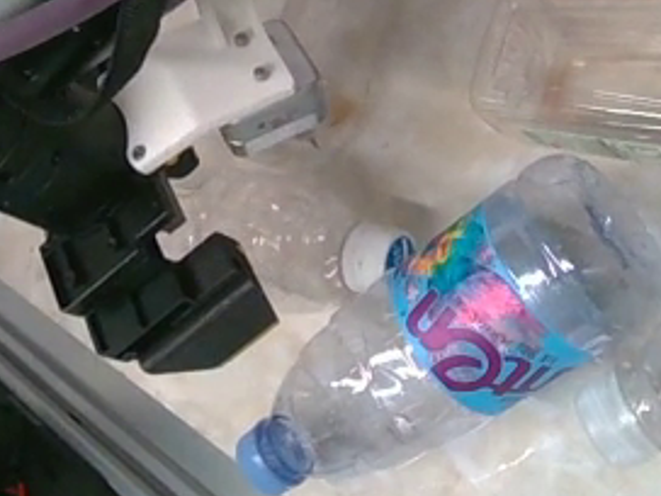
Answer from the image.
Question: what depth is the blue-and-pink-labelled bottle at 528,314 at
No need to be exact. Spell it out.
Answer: three hundred thirty-six millimetres

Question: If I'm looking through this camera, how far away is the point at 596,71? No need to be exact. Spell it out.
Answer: three hundred sixty-seven millimetres

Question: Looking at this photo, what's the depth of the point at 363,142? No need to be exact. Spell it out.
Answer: four hundred eighty-five millimetres

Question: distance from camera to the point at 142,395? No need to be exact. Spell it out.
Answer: five hundred forty-five millimetres

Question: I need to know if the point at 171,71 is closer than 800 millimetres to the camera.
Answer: yes

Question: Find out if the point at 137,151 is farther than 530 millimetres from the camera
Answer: no

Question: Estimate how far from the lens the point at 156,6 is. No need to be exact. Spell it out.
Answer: two hundred seventy-four millimetres

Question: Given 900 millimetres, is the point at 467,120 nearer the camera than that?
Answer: yes

